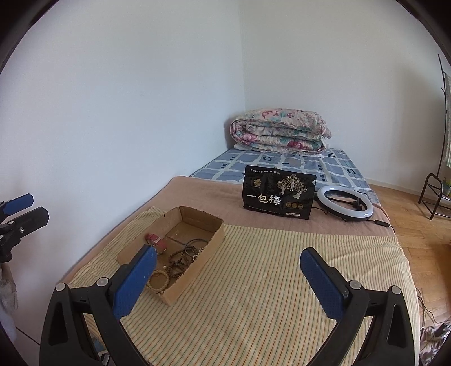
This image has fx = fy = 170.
need width of the black snack bag
A: 0.253 metres
B: 0.147 metres
B
Between the cardboard box and the striped cloth @ 251,308, which is nearer the lens?
A: the striped cloth
B: the cardboard box
A
